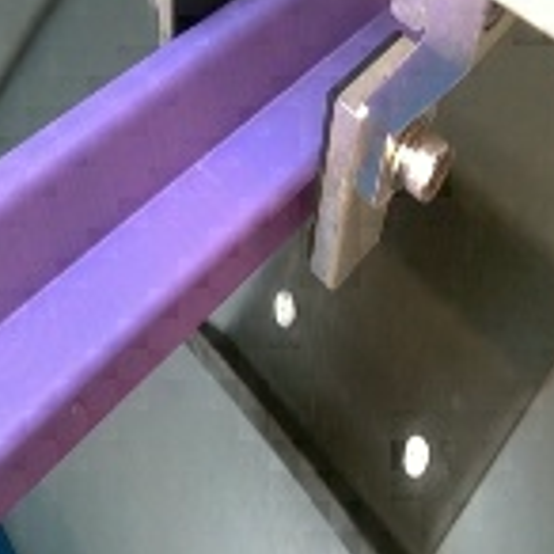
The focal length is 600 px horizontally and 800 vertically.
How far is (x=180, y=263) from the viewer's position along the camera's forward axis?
11.9cm

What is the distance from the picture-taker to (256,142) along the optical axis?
14.1 centimetres

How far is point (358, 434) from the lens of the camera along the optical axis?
26.1 cm

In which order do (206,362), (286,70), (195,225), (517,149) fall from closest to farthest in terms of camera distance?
(195,225)
(286,70)
(206,362)
(517,149)

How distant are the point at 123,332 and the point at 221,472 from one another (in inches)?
7.23

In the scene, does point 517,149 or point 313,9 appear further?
point 517,149

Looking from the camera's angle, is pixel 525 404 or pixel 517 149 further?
pixel 517 149

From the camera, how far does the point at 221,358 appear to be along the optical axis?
23.1 cm

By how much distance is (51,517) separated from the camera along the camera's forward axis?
30.9 cm

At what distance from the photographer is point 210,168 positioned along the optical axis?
0.136 m

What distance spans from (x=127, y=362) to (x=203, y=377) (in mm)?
183

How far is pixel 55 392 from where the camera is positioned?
0.105 metres

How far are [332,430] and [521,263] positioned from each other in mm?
93

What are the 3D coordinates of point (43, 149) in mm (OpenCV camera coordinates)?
(-46, -19, 115)

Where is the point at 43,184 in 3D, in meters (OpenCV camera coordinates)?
(-0.046, -0.014, 0.113)

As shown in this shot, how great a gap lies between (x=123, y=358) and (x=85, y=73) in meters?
0.282

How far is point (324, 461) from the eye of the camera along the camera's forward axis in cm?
26.2

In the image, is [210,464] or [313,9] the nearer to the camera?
[313,9]

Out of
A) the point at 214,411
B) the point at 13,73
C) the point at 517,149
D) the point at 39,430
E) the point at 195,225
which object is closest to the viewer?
the point at 39,430

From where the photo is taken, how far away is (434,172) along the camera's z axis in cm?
11.7

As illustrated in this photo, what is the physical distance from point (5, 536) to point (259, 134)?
0.857 ft

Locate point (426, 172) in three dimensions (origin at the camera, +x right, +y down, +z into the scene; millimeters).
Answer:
(28, -15, 117)
